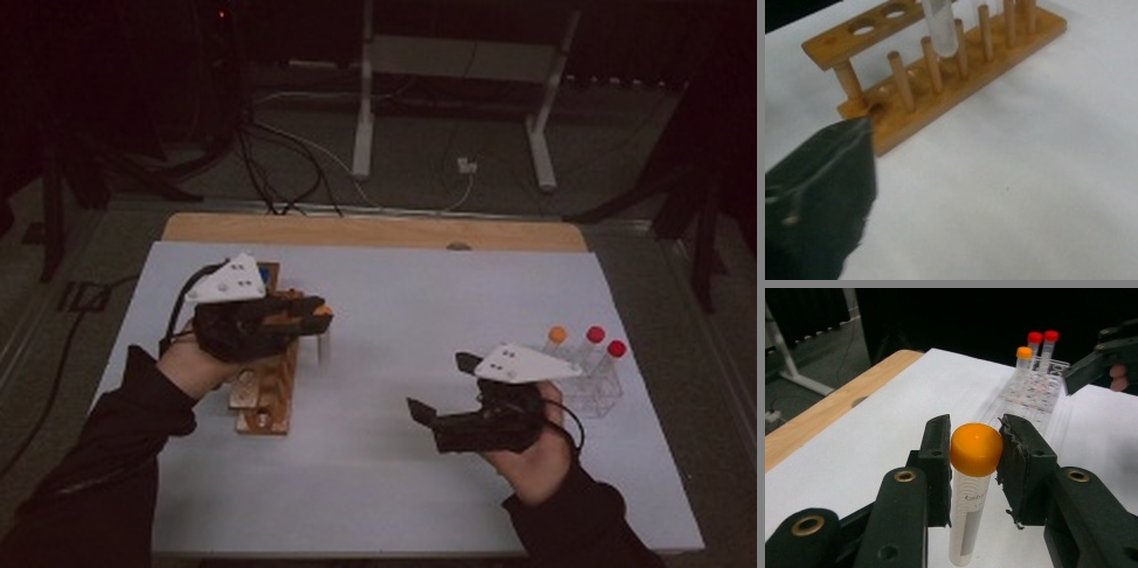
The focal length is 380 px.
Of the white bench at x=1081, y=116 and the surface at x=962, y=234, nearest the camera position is the surface at x=962, y=234.
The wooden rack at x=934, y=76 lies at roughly 0.324 metres from the camera.
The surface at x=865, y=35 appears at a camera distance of 0.288 metres.
